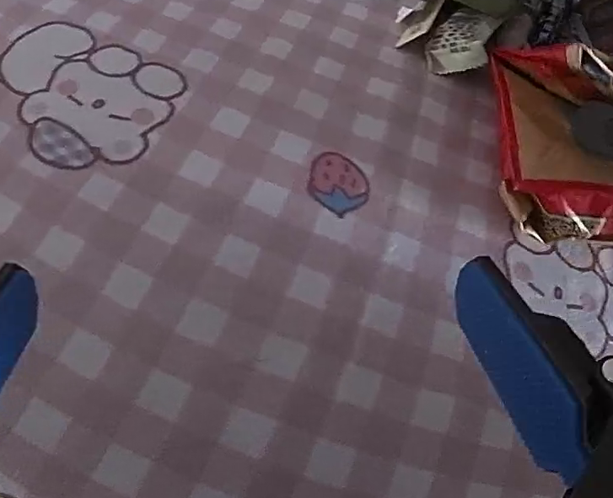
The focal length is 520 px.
(1) Give the pixel coordinates of a red-and-brown paper bag.
Solution: (542, 141)
(2) At what distance from the camera does point (472, 327) appear (centimeters)? No need to be exact. Number only.
Solution: 12
(3) What distance separates point (165, 157) from the camera (centimeters)? No need to be exact. Number only.
Solution: 17
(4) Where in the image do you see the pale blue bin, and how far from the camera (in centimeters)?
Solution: Can't see any pale blue bin.
(5) At which pixel can you see the pink checked cloth, and how far away, in centimeters?
Solution: (160, 189), 16 cm
